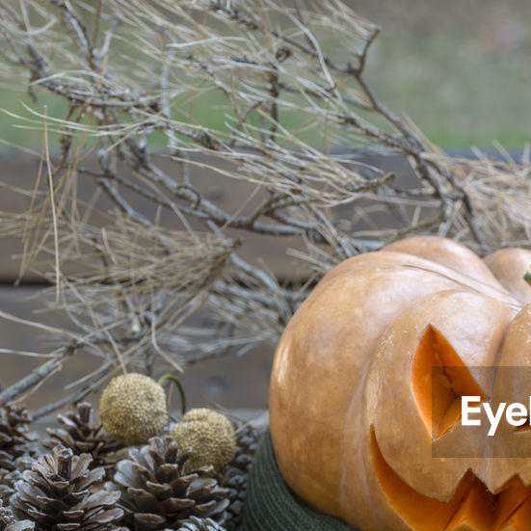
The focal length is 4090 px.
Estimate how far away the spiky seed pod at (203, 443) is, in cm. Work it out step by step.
Opposite edges: (170, 433), (234, 433)
Physical size ≈ 3.3 cm
Size in pixels = 234 - 170 = 64 px
Depth = focal length · physical size / size in pixels = 4090 · 3.3 / 64 = 210.9 cm
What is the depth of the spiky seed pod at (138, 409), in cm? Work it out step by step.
Opposite edges: (133, 372), (133, 445)
Physical size ≈ 3.8 cm
Size in pixels = 445 - 372 = 73 px
Depth = focal length · physical size / size in pixels = 4090 · 3.8 / 73 = 212.9 cm
